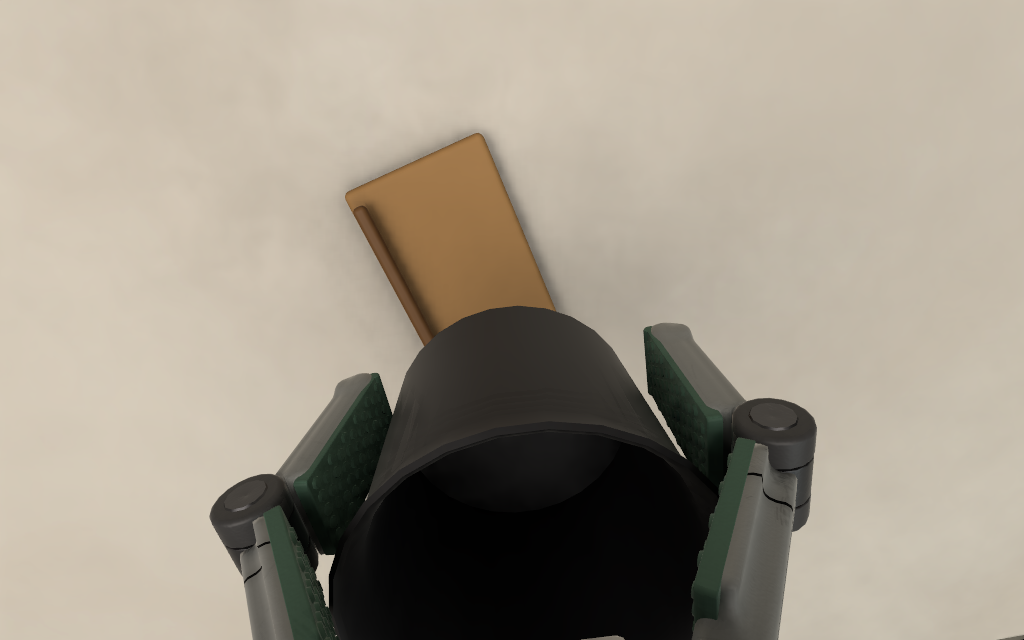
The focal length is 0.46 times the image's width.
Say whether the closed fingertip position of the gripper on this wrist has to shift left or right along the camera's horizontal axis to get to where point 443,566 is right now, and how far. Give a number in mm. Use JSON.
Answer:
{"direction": "left", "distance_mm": 23}

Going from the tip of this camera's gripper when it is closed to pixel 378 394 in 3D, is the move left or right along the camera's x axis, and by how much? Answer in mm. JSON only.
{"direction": "left", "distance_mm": 42}

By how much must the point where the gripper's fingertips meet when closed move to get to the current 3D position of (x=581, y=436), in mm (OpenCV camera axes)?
(27, 23, 31)

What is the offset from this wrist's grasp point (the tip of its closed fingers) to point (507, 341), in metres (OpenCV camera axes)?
(-0.001, -0.016, -0.014)

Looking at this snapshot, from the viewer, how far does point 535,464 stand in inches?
7.52

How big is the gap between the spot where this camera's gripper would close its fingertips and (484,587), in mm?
68

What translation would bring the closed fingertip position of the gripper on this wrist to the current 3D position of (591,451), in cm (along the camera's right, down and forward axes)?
(3.1, 3.0, 3.4)

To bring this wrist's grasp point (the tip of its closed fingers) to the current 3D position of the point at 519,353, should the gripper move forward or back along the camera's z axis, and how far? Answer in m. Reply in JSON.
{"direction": "back", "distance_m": 0.023}

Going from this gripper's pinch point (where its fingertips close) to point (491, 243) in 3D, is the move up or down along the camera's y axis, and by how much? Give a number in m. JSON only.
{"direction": "up", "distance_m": 0.069}

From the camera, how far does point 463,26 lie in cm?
27.0

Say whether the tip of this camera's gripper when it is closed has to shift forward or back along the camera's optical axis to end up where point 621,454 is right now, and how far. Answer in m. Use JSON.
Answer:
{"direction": "forward", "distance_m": 0.030}

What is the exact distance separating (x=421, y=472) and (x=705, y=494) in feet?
0.374

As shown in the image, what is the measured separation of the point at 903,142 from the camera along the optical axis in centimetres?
30.4

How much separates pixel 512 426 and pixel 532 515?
4.56 inches

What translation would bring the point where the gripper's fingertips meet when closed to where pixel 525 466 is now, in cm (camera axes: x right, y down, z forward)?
(0.5, 3.5, 3.4)

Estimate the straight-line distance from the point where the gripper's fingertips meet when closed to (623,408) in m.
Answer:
0.048

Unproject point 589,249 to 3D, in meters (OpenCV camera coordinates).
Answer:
(0.050, -0.046, 0.317)

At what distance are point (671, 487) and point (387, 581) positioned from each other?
0.085 metres

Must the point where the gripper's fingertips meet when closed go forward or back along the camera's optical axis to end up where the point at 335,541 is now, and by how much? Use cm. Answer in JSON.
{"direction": "back", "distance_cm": 3.6}

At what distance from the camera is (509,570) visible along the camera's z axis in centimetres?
17.1
